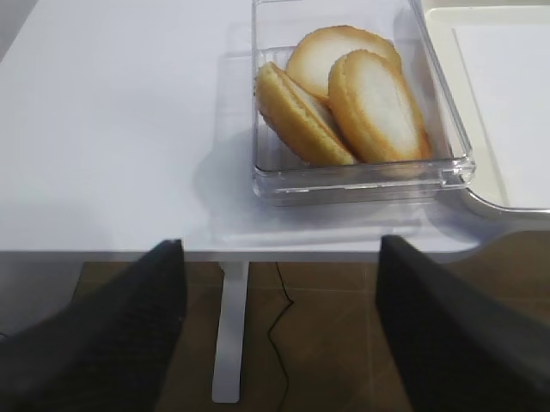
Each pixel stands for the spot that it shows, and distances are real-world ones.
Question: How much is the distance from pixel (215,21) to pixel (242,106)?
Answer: Estimated: 13.1 cm.

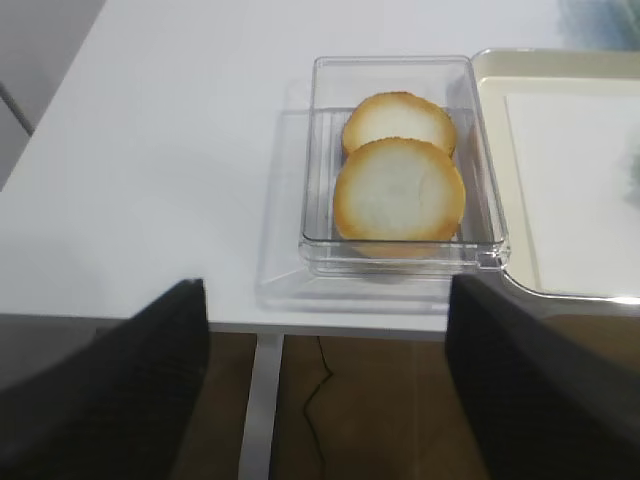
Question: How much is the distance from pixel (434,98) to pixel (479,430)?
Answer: Estimated: 40.4 cm.

